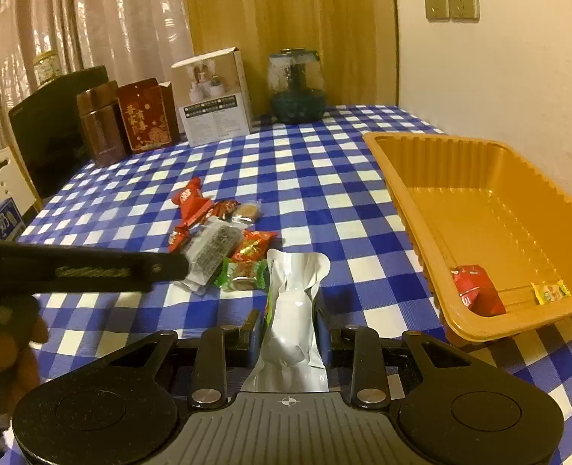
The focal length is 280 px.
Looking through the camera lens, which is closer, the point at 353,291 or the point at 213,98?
the point at 353,291

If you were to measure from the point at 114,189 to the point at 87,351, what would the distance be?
340 mm

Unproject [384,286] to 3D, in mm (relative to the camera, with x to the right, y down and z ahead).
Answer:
(77, 42, 210)

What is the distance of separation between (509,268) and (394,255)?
11.9 centimetres

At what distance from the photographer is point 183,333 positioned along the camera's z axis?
0.637ft

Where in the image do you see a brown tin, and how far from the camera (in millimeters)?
(99,125), 500 millimeters

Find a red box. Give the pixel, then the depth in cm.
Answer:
(145, 117), 52.5 cm

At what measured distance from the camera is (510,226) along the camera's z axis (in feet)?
0.803

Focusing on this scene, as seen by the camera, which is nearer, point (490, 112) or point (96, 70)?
point (490, 112)

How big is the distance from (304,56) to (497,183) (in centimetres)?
42.1

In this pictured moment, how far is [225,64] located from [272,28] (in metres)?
0.192

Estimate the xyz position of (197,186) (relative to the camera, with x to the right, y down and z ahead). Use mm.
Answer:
(-112, -59, 340)

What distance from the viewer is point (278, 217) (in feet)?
0.993

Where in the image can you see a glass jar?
(296,87)

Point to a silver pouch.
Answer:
(295, 299)

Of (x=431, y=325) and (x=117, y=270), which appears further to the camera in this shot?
(x=431, y=325)

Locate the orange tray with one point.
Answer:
(398, 191)

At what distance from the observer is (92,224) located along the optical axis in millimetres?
347

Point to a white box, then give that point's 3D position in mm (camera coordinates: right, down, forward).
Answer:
[214,96], at (-139, -267, 493)

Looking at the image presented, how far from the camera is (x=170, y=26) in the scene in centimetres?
107.4

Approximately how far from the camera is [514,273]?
195mm

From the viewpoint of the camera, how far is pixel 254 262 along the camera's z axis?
9.06 inches

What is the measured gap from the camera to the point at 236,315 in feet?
0.670
